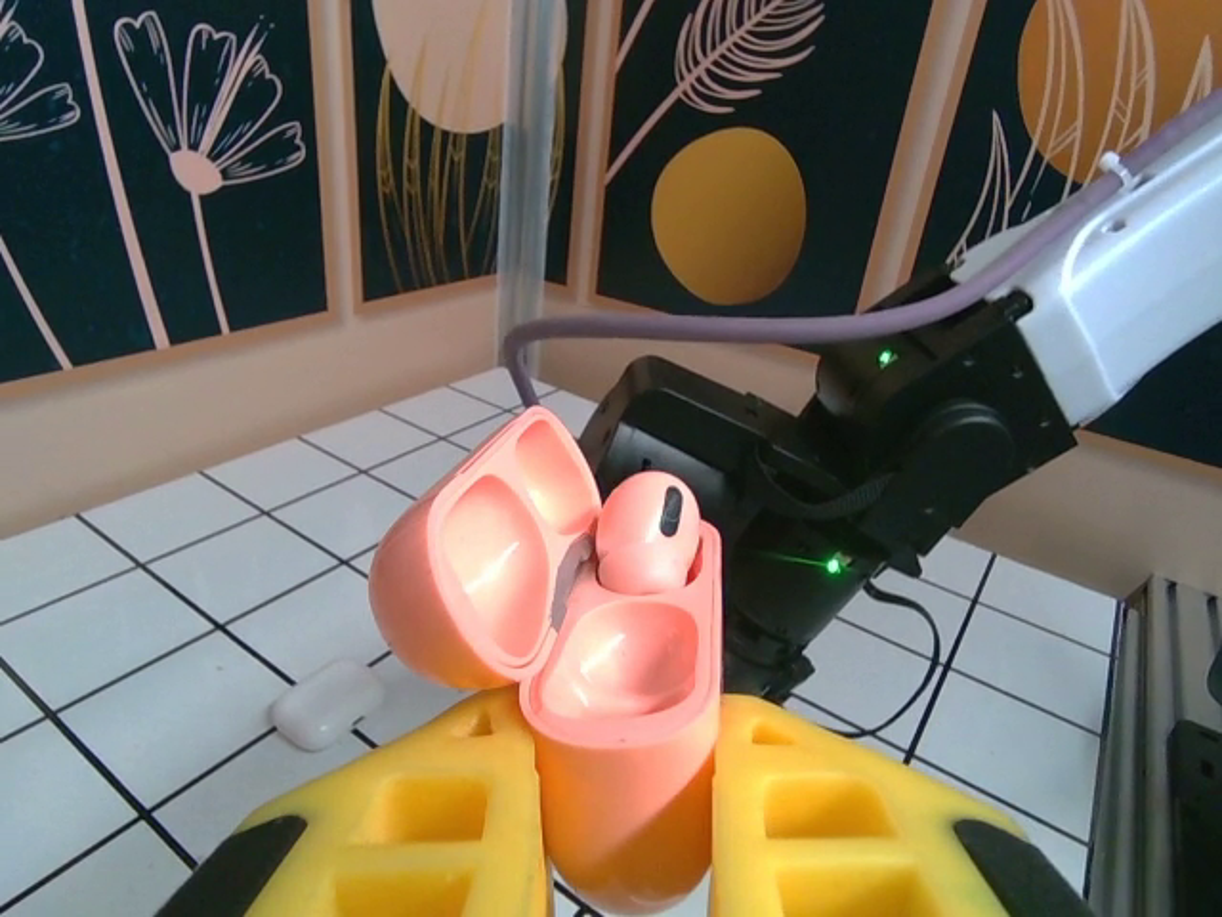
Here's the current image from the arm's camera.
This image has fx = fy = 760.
Please report the distance between the lens and the open pink case.
1: 0.053 m
2: 0.034 m
3: 0.084 m
4: 0.022 m
3
Can you estimate how wide the white earbud actually is?
0.015 m
What's the distance to the white earbud from the camera position?
1: 0.105 m
2: 0.017 m
3: 0.057 m
4: 0.031 m
1
How far is the open pink case at pixel (615,711) from the white earbud at pixel (650,535)?
1: 0.028 m
2: 0.047 m
3: 0.016 m
4: 0.009 m
1
